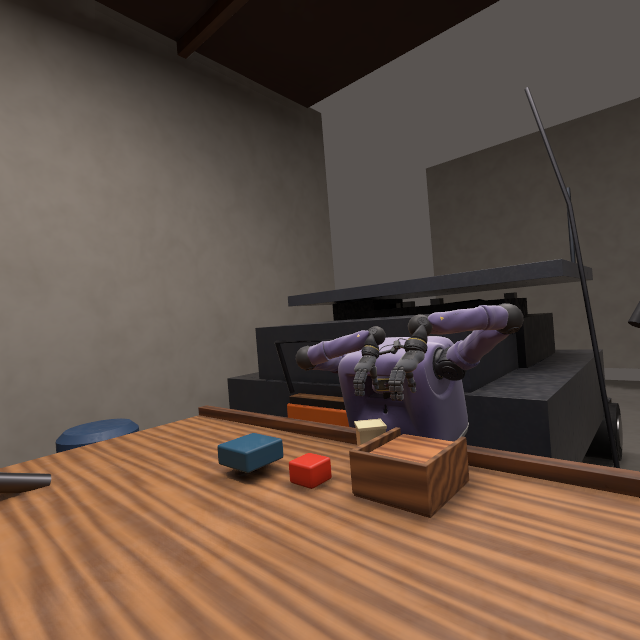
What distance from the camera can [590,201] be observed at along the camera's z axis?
23.144 feet

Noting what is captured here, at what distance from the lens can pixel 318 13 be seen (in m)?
3.985

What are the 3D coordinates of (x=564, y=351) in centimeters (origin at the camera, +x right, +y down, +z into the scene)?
(202.7, 26.1, 328.6)

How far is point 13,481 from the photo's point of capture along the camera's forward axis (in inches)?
44.38

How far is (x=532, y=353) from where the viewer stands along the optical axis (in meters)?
2.734

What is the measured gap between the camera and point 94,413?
3.564 m

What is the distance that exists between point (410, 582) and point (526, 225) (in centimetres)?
842.0

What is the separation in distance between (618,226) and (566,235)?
2.530 feet

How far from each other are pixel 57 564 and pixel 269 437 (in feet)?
1.864

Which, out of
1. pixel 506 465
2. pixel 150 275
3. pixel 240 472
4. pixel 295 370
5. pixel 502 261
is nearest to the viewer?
pixel 506 465

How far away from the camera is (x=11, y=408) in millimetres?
3121

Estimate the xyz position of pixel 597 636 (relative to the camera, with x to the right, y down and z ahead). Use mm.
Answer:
(357, 408, 510)

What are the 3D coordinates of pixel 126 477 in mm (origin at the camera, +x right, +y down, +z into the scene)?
(-588, 479, 1205)

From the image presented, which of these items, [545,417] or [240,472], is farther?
[545,417]

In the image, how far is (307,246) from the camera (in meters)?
5.822

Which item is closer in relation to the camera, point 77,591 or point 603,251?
point 77,591

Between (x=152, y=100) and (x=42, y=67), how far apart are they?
97.9 cm

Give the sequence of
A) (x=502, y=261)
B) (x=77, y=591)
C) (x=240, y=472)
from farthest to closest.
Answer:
(x=502, y=261) → (x=240, y=472) → (x=77, y=591)

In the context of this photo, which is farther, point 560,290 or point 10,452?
point 560,290

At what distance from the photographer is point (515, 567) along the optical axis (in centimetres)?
65.6

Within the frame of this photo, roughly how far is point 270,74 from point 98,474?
16.668 feet

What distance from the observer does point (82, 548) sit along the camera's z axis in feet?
2.693

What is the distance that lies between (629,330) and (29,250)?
27.897 feet
